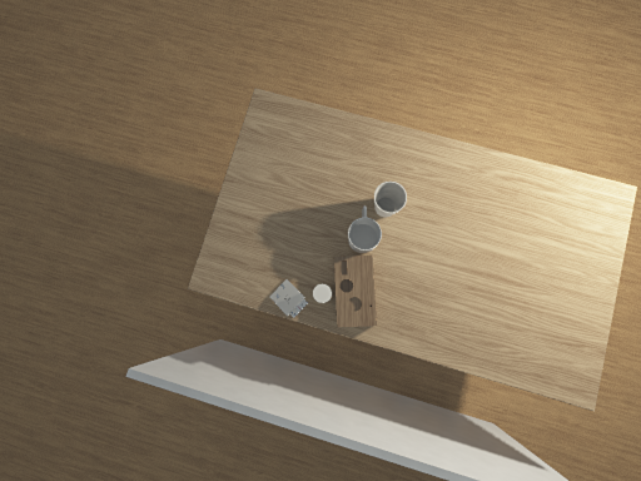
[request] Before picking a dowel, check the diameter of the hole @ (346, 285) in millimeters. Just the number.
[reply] 38
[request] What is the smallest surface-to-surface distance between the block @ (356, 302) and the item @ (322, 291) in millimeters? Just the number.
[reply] 11
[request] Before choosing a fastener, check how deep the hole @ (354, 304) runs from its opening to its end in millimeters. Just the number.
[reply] 8
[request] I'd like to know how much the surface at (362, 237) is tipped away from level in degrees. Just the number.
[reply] 0
